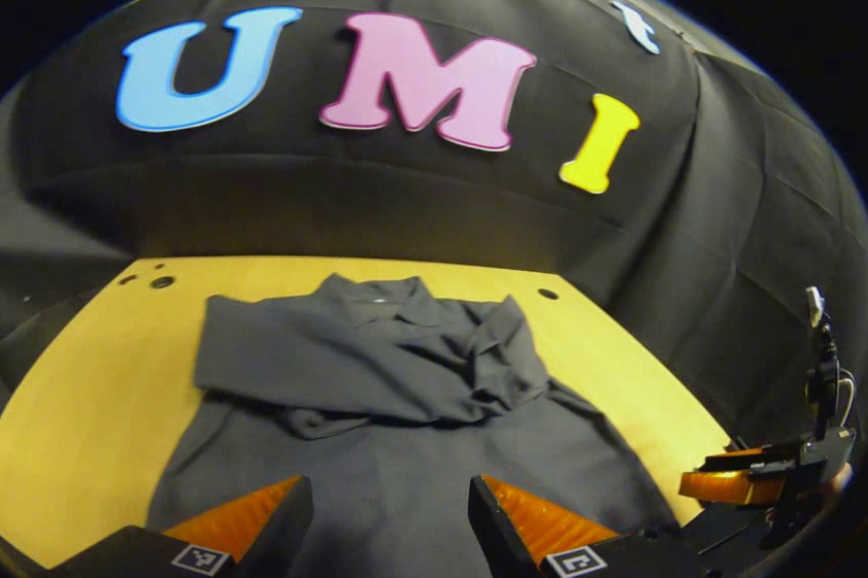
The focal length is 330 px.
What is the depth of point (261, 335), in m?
0.35
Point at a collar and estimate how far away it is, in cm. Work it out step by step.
Location: (346, 295)
Edge pixels: (320, 298), (437, 303)
Span in pixels = sqrt((437 - 320)^2 + (303 - 298)^2) = 117 px
Real span ≈ 20.1 cm
Depth = focal length * real span / span in pixels = 330 * 20.1 / 117 = 56.7 cm
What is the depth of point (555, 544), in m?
0.07
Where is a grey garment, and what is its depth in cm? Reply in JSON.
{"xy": [382, 389], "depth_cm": 32.7}
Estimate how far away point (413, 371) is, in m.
0.35
